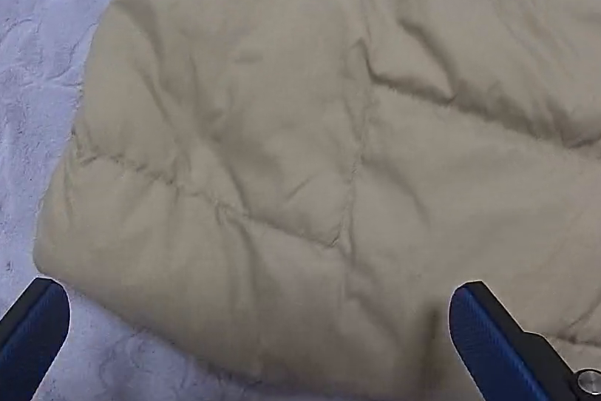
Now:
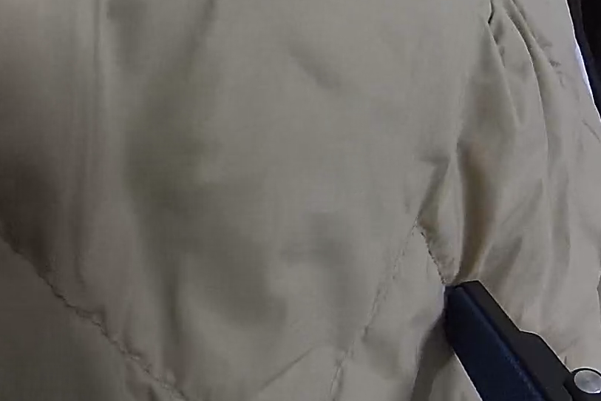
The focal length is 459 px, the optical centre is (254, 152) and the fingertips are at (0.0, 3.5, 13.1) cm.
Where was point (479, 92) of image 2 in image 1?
out of view
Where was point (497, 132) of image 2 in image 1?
out of view
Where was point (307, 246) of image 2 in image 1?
[276, 127]
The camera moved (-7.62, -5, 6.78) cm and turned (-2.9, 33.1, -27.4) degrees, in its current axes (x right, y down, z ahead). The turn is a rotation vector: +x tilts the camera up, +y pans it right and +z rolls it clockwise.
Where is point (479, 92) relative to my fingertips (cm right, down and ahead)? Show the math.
Match in image 1: out of view, so can't triangulate
Estimated depth ≈ 11.2 cm
Right of the camera ≈ 6.0 cm
Down from the camera ≈ -1.6 cm
From the fingertips = (right, down, depth) - fingertips = (6.0, -1.6, 11.2) - (0.0, 3.5, 13.1) = (6.0, -5.1, -1.9) cm
If I closed now, would that point be between the fingertips? no
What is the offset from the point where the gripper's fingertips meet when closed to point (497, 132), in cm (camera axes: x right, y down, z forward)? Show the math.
Match in image 1: out of view, so can't triangulate
Estimated depth ≈ 11.1 cm
Right of the camera ≈ 6.5 cm
Down from the camera ≈ -0.6 cm
From the fingertips = (right, down, depth) - fingertips = (6.5, -0.6, 11.1) - (0.0, 3.5, 13.1) = (6.5, -4.1, -2.0) cm
If I closed now, would that point be between the fingertips? no
